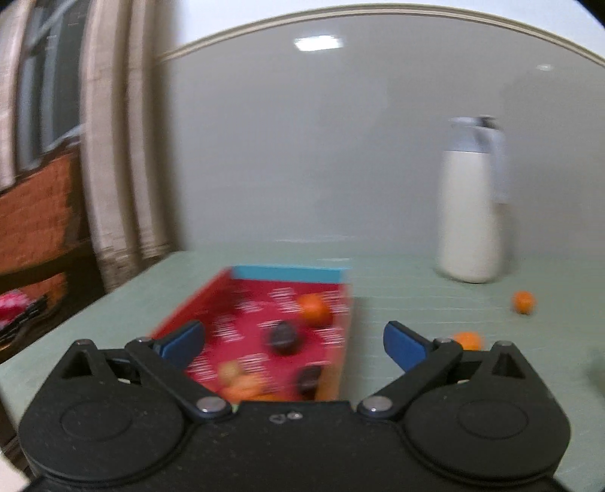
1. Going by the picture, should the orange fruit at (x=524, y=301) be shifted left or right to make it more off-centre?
Right
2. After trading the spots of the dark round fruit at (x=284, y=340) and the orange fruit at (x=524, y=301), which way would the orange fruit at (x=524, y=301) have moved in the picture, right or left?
Left
